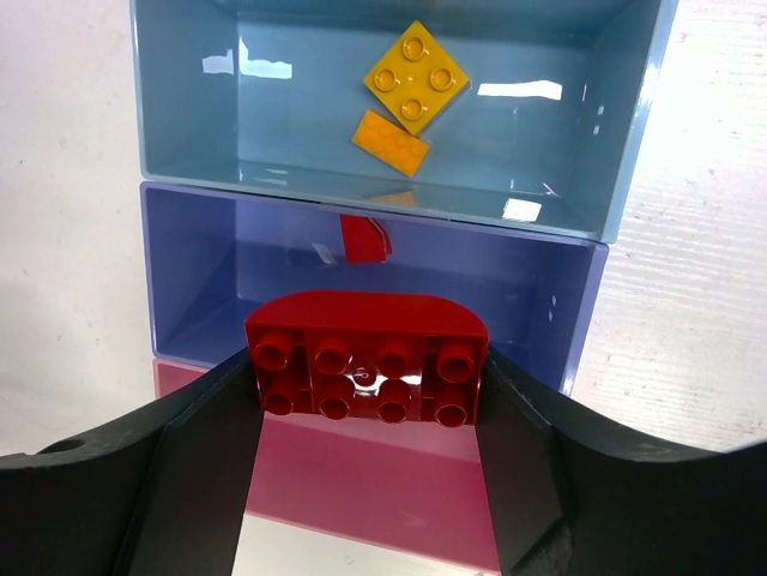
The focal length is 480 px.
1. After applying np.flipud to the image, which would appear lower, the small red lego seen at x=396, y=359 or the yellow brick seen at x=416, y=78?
The yellow brick.
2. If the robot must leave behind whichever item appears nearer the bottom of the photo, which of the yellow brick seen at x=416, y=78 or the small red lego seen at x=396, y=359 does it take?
The yellow brick.
